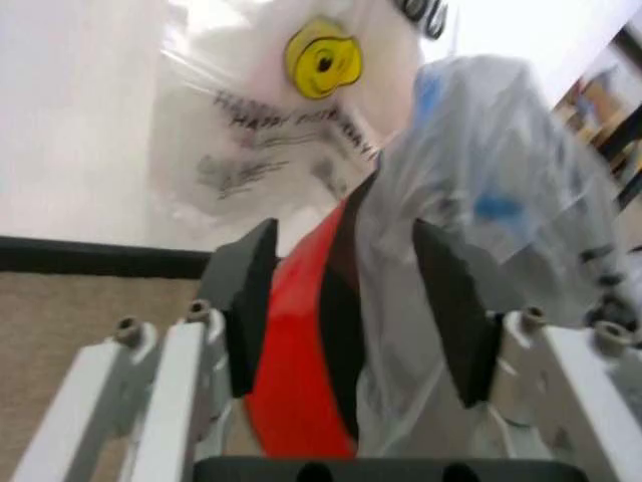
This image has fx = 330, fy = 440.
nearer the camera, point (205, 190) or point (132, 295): Point (205, 190)
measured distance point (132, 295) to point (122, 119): 0.224 m
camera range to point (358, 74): 0.391 m
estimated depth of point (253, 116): 0.340 m
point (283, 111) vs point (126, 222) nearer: Point (283, 111)
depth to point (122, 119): 0.356 m
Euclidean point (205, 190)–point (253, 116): 0.083 m
